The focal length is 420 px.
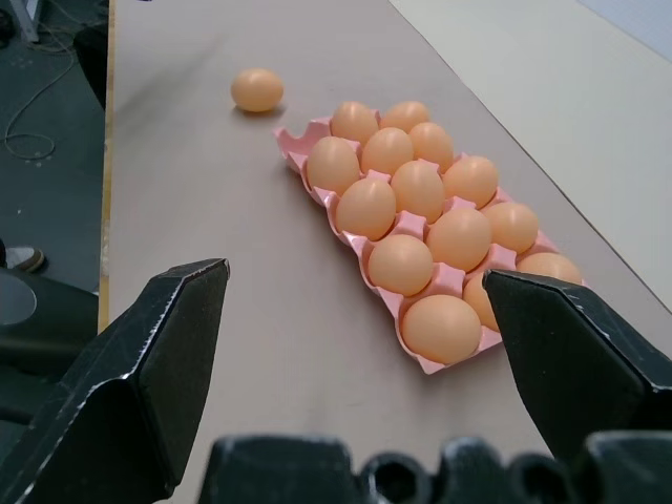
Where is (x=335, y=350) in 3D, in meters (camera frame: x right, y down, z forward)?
(0.002, 0.060, 0.250)

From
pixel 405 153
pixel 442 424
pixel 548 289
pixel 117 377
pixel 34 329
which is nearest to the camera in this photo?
pixel 117 377

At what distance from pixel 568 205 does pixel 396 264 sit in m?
0.208

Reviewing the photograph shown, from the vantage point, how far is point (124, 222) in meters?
0.296

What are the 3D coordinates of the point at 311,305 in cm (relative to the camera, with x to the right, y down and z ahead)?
(-1.4, 3.6, 27.0)

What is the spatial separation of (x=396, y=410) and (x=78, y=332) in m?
0.347

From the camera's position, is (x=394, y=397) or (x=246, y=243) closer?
(x=394, y=397)

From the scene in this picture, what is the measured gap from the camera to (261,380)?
0.762 ft

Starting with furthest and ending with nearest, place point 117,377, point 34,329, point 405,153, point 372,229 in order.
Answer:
point 34,329 > point 405,153 > point 372,229 > point 117,377

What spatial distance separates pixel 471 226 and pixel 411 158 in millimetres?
85

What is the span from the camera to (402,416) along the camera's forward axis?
228mm

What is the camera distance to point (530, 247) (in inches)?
11.37

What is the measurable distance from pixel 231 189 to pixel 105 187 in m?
0.096

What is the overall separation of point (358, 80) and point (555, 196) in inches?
9.55

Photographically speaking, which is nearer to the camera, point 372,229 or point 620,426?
point 620,426

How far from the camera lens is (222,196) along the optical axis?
325 millimetres

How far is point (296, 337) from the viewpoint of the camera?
253 mm

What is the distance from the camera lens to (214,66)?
0.453 m

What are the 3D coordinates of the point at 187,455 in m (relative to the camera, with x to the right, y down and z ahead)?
(-0.025, 0.036, 0.072)

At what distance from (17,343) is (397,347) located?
1.160ft

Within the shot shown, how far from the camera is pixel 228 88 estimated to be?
1.398ft

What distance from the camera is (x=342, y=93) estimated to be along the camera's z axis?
1.449ft

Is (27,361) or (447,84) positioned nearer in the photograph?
(27,361)
